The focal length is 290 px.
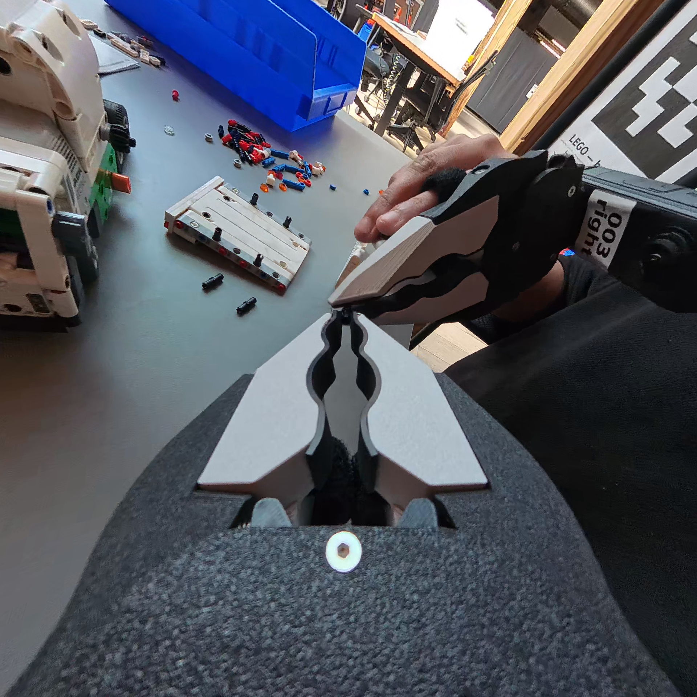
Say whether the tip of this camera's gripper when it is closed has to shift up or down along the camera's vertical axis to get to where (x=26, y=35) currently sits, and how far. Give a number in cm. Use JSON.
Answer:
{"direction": "up", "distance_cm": 10.1}

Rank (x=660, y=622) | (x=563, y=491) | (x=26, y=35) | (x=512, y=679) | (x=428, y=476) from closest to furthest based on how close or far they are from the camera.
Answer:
(x=512, y=679)
(x=428, y=476)
(x=26, y=35)
(x=660, y=622)
(x=563, y=491)

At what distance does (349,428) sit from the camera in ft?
0.631

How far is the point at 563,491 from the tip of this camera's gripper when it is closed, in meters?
0.204

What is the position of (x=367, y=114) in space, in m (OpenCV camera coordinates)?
(0.191, -2.387, 2.988)

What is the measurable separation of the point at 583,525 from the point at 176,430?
0.840 ft

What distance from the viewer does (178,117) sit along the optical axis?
29.9 cm

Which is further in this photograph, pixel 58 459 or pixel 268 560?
pixel 58 459

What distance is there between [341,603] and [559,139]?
2.440ft

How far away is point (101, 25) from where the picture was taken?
0.330 m

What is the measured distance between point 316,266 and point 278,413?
20.8 cm

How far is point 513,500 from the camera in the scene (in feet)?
0.202

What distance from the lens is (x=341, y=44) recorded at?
0.462 m

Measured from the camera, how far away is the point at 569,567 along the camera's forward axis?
0.051 metres

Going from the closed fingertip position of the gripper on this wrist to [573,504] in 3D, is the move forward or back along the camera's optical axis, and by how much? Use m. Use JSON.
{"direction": "forward", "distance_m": 0.050}

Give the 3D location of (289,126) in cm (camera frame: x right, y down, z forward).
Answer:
(-7.8, -29.6, 39.0)

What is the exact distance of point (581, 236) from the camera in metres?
0.181

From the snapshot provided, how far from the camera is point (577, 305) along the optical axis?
315mm

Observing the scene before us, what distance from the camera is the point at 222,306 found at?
0.199 meters

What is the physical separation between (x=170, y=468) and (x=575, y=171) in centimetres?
22.5

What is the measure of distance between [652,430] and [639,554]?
0.077m

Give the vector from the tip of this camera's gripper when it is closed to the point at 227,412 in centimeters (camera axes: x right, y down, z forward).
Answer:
(-3.4, 3.2, -7.1)

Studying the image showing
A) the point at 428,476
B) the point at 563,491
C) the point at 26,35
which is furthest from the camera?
the point at 563,491

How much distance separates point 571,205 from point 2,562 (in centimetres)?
30.4

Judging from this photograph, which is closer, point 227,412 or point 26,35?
point 227,412

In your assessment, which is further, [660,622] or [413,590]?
[660,622]

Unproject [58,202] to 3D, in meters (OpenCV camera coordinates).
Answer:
(-0.123, -0.062, 0.124)
